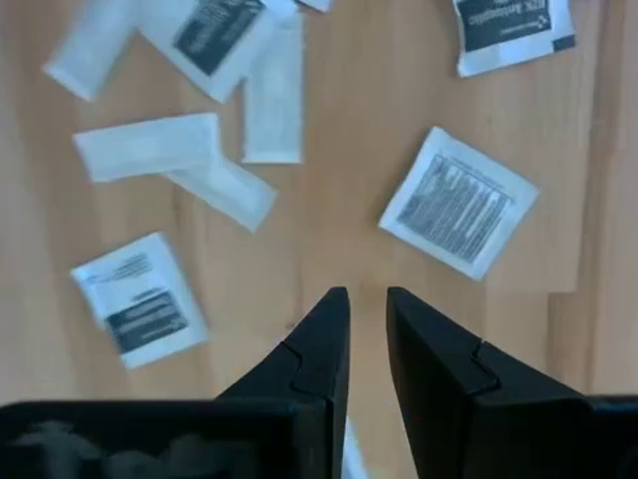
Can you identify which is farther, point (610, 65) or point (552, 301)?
point (552, 301)

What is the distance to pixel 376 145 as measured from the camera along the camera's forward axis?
18.8 centimetres

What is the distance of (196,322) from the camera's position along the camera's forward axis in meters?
0.210

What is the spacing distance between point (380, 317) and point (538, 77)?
127mm

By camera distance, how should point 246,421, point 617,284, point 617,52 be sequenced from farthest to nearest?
point 617,284
point 617,52
point 246,421

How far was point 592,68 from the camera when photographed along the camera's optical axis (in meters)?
0.177

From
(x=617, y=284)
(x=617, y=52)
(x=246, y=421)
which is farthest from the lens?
(x=617, y=284)

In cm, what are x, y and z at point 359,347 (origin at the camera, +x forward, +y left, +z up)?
(21.1, -2.0, -5.3)

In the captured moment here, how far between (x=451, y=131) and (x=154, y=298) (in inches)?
6.11

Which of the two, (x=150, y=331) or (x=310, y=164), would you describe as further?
(x=150, y=331)

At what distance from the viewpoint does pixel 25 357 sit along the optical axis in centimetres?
21.7

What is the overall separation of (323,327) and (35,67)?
7.16 inches

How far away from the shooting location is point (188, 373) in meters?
0.217

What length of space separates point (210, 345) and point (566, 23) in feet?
0.698

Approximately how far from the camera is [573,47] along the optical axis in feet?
0.575

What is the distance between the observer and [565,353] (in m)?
0.208

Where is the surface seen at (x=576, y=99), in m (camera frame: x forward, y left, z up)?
(0.180, -0.111, 0.060)

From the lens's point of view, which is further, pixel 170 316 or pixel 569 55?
pixel 170 316

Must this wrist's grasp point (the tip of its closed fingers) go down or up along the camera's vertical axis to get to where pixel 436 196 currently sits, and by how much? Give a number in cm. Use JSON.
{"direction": "up", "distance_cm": 3.7}

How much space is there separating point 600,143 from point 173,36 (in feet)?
0.617

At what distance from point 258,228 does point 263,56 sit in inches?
2.88

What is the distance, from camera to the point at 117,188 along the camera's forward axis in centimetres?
19.6

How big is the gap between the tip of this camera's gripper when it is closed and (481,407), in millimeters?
52

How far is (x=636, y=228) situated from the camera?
7.57 inches

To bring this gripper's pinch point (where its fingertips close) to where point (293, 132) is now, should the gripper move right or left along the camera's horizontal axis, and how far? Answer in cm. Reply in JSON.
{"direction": "left", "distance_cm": 2.6}

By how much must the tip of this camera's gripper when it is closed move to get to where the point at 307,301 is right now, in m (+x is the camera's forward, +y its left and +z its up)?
(0.097, 0.020, -0.011)

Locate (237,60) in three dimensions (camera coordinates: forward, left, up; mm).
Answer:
(180, 34, 74)
